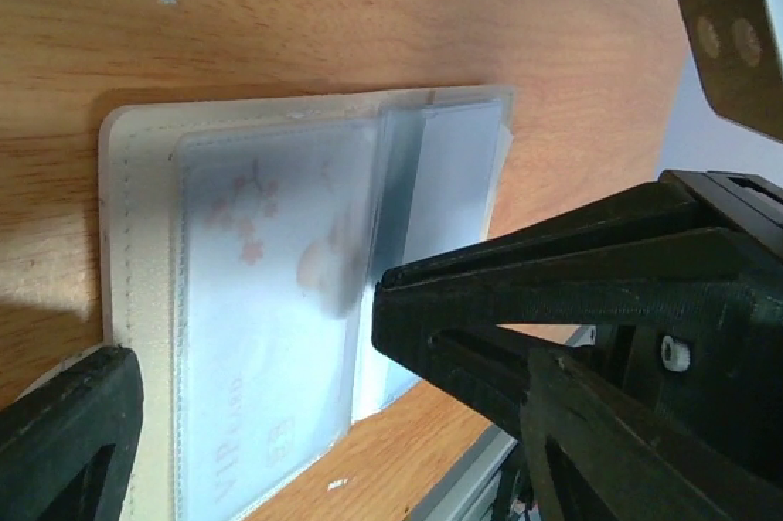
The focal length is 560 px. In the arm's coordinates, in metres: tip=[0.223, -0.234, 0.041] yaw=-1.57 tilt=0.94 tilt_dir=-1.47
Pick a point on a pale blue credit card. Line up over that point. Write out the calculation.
Pale blue credit card: at (259, 316)
Where the gripper would land: (216, 320)
Offset right in the image ~ 0.011 m
Offset up in the image ~ -0.005 m
Image right, in the arm's axes = (cos(yaw), sin(yaw)) = (cos(-1.57), sin(-1.57)) = (0.001, -1.000)
Image up, in the arm's axes = (-sin(yaw), cos(yaw)) = (1.000, 0.001)
Move = offset right * image right + offset up * image up = 0.011 * (0.001, -1.000) + (-0.005) * (1.000, 0.001) = (-0.005, -0.011) m
New position = tip + move = (0.223, -0.234) + (-0.005, -0.011) = (0.218, -0.245) m
Distance to move = sqrt((-0.005)**2 + (-0.011)**2) = 0.012 m
Lined up before moving (within 0.02 m)? 0.012 < 0.02, so yes
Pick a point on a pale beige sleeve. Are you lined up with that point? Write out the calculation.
Pale beige sleeve: at (139, 217)
Where the gripper would land: (216, 320)
Offset right in the image ~ -0.013 m
Offset up in the image ~ 0.027 m
Image right, in the arm's axes = (cos(yaw), sin(yaw)) = (cos(-1.57), sin(-1.57)) = (0.001, -1.000)
Image up, in the arm's axes = (-sin(yaw), cos(yaw)) = (1.000, 0.001)
Move = offset right * image right + offset up * image up = -0.013 * (0.001, -1.000) + 0.027 * (1.000, 0.001) = (0.027, 0.013) m
New position = tip + move = (0.223, -0.234) + (0.027, 0.013) = (0.250, -0.221) m
Distance to move = sqrt(0.027**2 + 0.013**2) = 0.030 m
Lined up (within 0.02 m)? 0.030 >= 0.02, so no
